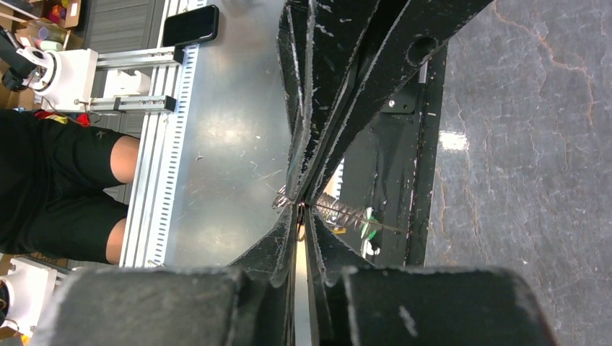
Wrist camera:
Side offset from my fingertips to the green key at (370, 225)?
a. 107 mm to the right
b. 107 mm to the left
a. 107 mm to the right
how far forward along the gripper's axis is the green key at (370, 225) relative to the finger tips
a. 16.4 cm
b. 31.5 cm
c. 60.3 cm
a. 16.4 cm
